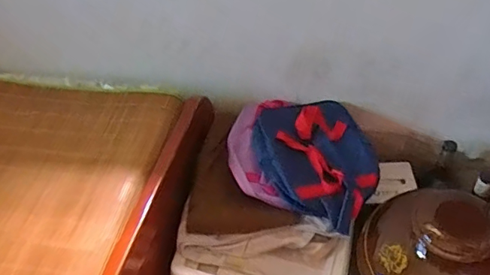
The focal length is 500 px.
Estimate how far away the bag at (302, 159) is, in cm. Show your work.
Opposite edges: (228, 165), (379, 165)
Actual size ≈ 34.9 cm
Size in the image = 379 − 228 = 151 px
Depth = focal length × actual size / size in the image = 500 × 34.9 / 151 = 115.6 cm
